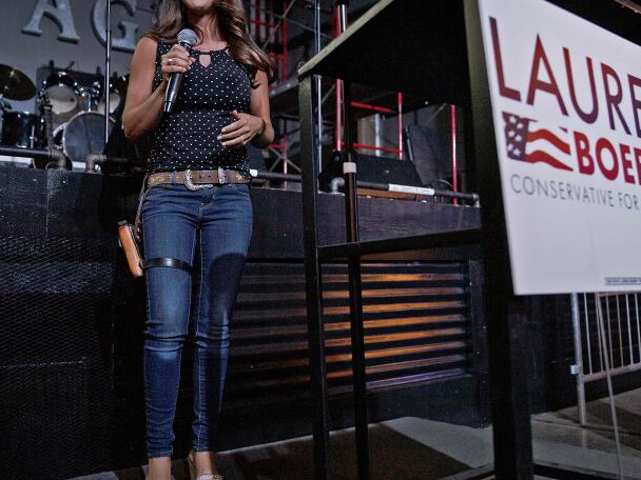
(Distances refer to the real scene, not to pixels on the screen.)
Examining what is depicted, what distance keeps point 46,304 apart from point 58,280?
0.28 ft

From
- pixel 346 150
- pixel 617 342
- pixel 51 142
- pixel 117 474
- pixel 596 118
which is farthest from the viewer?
pixel 51 142

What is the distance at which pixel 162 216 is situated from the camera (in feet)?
5.40

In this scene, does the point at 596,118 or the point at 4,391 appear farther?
the point at 4,391

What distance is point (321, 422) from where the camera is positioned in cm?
127

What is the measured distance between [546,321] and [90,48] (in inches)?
284

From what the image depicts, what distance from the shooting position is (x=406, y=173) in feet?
12.6

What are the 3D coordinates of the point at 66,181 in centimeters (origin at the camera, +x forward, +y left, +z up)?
(198, 86, 20)

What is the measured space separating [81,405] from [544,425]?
216cm

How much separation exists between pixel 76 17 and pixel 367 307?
23.1 ft

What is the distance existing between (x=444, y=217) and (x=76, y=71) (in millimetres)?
6464

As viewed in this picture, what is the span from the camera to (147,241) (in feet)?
5.44

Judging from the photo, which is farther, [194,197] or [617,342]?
[617,342]

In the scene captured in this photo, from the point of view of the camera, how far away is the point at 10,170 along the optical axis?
6.08ft

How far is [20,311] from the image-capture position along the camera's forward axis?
1.89 m

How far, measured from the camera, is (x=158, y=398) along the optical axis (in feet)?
5.30

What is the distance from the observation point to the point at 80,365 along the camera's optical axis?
1974 mm

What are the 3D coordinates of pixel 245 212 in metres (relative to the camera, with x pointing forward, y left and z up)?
(1.76, 0.23, 0.09)

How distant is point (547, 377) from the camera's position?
322cm

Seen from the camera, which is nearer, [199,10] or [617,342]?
[199,10]

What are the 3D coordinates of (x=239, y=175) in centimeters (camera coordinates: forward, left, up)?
(175, 24, 20)

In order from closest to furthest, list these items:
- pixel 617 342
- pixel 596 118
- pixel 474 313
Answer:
pixel 596 118 → pixel 474 313 → pixel 617 342

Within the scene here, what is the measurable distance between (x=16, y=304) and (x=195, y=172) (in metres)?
0.77
